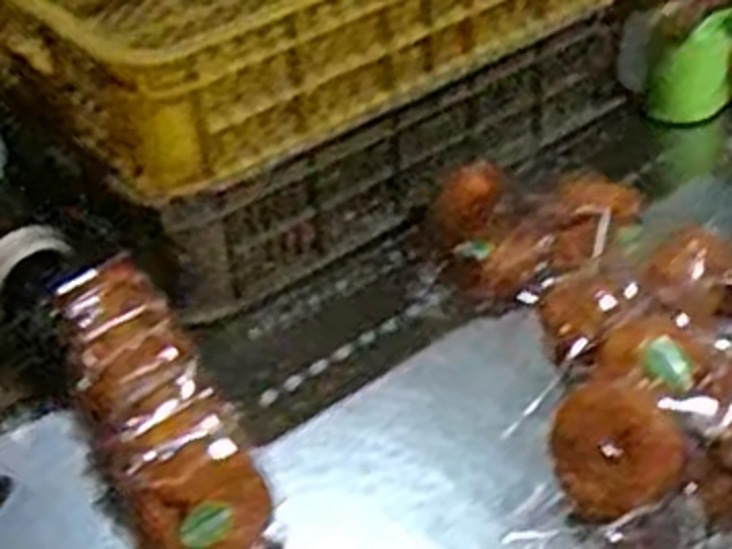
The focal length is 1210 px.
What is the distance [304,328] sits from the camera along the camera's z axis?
112.5 cm

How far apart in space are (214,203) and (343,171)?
0.457 feet

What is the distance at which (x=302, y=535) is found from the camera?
0.93 m

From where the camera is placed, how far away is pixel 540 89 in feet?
4.27

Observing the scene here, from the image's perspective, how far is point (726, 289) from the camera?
3.209 feet

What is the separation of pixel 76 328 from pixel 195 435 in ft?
0.79

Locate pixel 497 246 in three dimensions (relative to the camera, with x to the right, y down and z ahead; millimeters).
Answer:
(123, -26, 1124)

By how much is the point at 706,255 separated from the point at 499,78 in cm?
33.7

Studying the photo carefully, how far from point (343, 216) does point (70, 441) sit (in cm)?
33.9

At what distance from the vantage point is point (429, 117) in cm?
120.5

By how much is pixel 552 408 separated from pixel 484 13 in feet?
1.42

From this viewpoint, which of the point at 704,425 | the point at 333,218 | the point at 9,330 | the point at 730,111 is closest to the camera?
the point at 704,425

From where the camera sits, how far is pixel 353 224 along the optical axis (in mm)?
1200

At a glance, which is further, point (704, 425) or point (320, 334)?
point (320, 334)

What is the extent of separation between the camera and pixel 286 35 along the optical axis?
1.06m

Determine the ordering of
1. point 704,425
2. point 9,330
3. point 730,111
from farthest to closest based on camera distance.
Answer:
1. point 730,111
2. point 9,330
3. point 704,425

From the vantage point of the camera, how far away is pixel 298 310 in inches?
44.95

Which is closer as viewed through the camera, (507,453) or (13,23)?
(507,453)

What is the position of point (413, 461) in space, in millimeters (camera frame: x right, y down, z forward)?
(38, 149, 965)

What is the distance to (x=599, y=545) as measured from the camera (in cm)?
87.3

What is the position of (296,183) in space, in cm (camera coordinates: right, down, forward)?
(-6.5, -8.6, 113.9)

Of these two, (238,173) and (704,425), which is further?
(238,173)

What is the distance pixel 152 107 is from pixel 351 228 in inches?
9.72
